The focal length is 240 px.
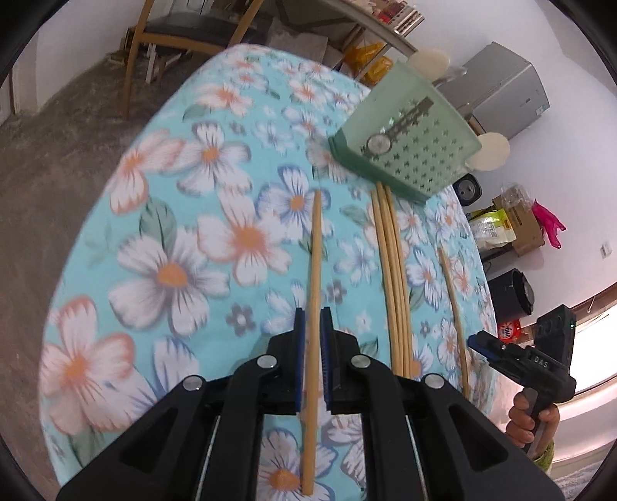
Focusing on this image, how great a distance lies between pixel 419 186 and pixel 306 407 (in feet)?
0.959

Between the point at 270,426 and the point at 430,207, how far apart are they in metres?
0.359

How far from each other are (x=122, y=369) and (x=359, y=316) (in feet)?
0.526

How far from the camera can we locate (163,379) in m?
0.090

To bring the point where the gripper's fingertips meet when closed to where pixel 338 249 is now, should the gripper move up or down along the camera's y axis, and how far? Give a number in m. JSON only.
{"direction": "up", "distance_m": 0.043}

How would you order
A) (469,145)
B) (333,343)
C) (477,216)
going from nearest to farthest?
(333,343) < (469,145) < (477,216)

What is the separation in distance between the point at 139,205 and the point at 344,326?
160 mm

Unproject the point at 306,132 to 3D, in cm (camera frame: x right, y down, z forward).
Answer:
(-0.2, -14.3, 24.0)

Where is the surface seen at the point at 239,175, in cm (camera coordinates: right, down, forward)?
(-5.1, -6.2, 16.1)

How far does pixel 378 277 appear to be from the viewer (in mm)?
200

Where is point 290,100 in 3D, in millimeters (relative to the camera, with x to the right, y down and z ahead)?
(-24, -205, 254)

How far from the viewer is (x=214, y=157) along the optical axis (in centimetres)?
15.2

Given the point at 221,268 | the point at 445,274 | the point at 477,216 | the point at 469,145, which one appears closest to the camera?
the point at 221,268

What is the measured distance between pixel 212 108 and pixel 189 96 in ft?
0.113

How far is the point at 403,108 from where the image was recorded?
0.183 m

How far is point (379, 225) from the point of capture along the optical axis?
0.755 ft

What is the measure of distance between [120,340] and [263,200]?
132mm

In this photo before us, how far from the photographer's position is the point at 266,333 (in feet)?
0.435

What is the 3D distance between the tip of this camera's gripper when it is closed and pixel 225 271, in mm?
56

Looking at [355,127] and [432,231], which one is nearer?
[355,127]

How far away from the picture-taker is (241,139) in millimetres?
176

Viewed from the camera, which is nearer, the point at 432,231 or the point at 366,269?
the point at 366,269

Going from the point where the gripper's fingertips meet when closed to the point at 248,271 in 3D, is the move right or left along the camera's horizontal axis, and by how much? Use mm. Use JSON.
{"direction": "left", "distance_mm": 37}

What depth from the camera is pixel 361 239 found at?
20.8cm

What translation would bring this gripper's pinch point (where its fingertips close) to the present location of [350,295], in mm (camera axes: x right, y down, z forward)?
(32, -8, 47)

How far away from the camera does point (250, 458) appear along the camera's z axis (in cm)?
4.1

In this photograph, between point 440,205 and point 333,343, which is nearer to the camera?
point 333,343
